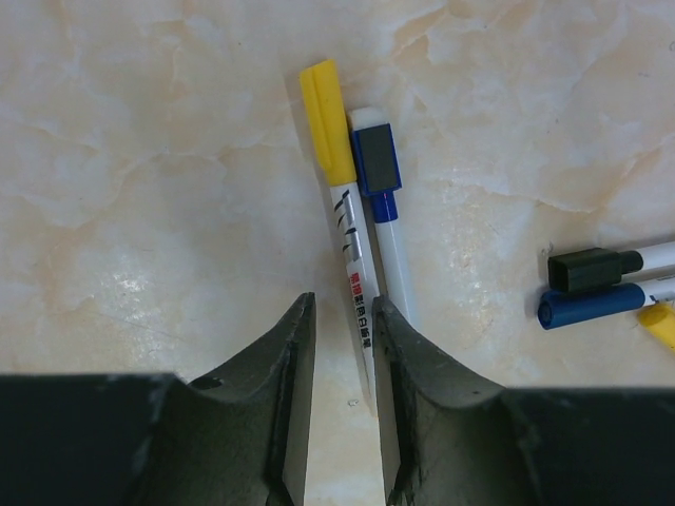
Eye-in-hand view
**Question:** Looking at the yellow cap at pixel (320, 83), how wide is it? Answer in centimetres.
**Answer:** 1.2 centimetres

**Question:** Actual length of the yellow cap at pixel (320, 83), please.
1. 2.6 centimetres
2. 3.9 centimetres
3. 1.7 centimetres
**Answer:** 2

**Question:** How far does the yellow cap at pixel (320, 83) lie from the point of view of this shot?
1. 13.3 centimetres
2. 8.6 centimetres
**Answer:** 1

